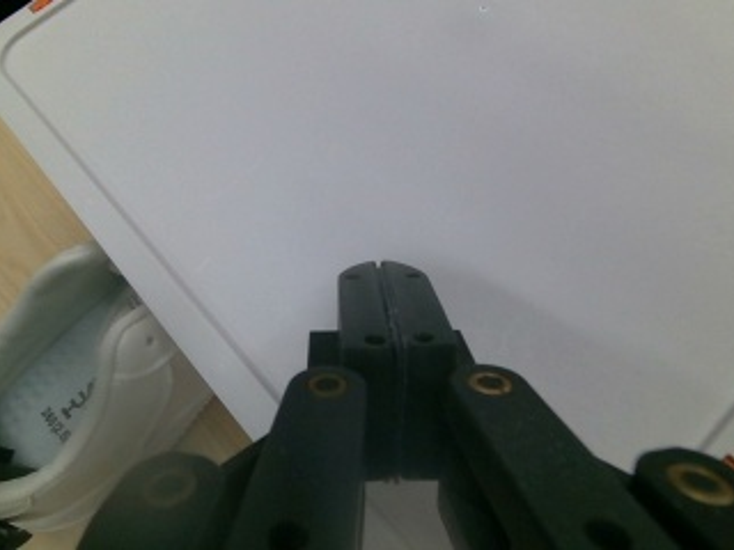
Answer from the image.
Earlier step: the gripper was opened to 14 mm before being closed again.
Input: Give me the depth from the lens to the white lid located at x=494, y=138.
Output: 13.8 centimetres
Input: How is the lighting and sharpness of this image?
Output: The image is dimly lit and a bit soft, with the gripper looking dark against the pale panel.
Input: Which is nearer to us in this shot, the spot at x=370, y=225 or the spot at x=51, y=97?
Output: The spot at x=370, y=225
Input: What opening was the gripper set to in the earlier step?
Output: 14 mm
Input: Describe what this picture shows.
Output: A closed black gripper is held over a large flat white panel with a raised rim, with a white shoe on a wood-look surface at the lower left.
